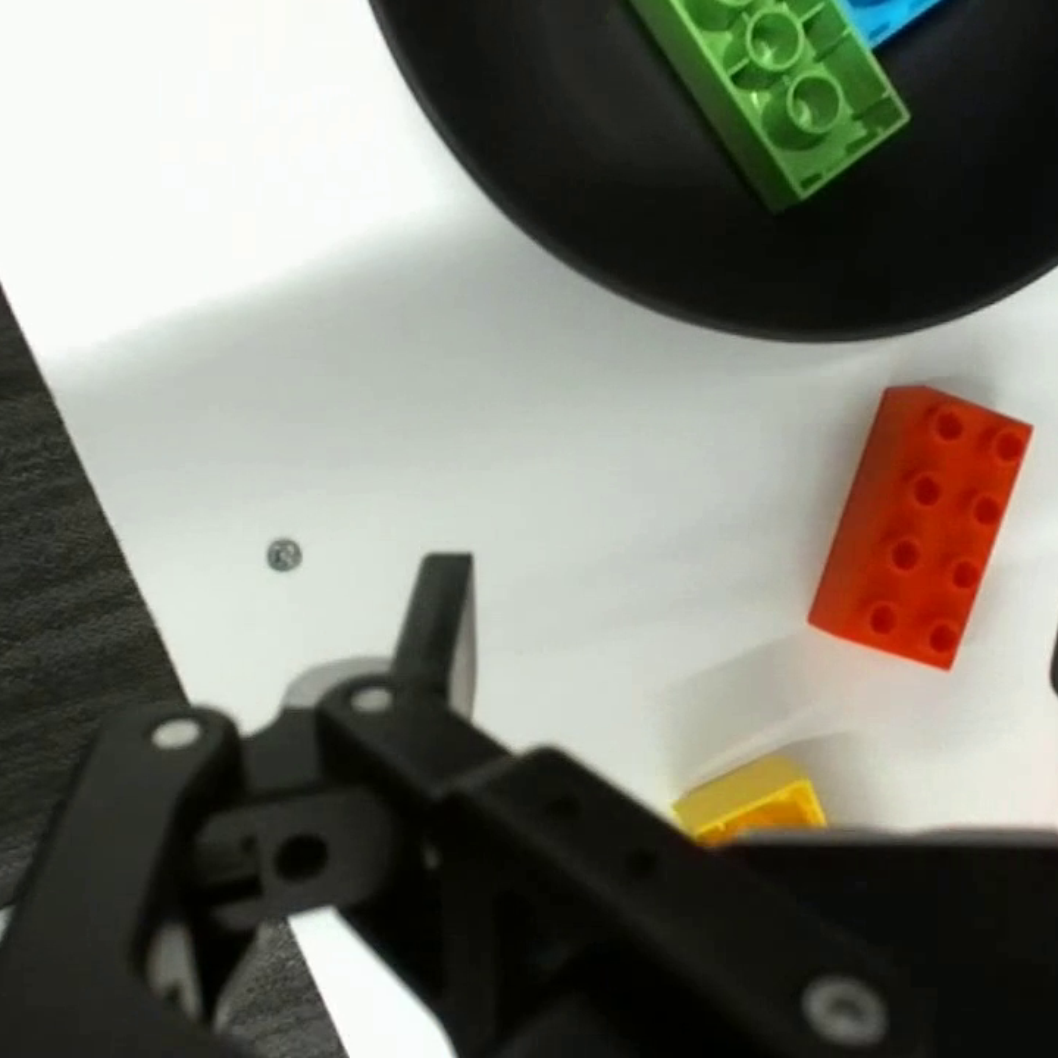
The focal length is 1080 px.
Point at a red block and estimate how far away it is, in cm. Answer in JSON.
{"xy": [936, 475], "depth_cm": 25.2}
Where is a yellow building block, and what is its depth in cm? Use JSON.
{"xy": [760, 798], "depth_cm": 25.6}
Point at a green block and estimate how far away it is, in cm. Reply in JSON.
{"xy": [779, 71], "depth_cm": 23.7}
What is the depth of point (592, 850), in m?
0.085
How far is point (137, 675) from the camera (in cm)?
102.0
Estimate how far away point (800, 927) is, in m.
0.074
